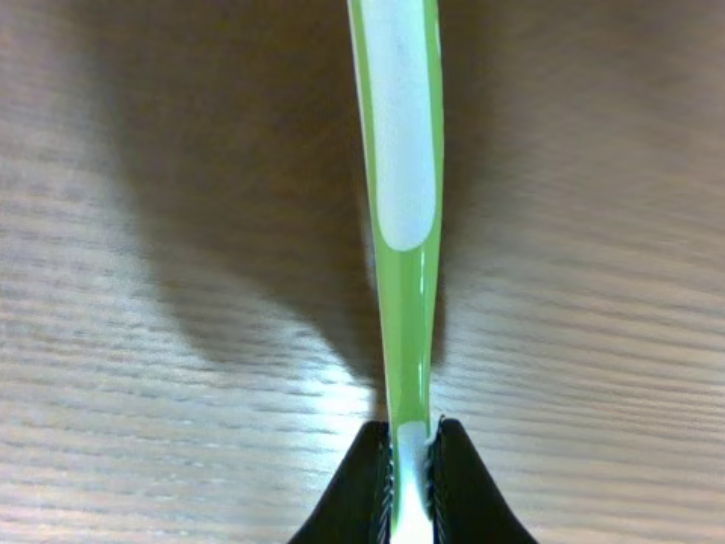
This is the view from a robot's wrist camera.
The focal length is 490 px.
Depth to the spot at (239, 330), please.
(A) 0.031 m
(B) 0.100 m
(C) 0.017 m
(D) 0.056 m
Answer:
B
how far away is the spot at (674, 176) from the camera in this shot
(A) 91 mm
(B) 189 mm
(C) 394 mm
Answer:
A
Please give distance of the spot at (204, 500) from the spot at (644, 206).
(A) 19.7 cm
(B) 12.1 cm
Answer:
B
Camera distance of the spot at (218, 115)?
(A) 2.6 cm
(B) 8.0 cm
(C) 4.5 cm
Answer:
B
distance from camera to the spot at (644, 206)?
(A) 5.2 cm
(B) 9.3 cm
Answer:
B
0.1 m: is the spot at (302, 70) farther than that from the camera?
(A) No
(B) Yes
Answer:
A
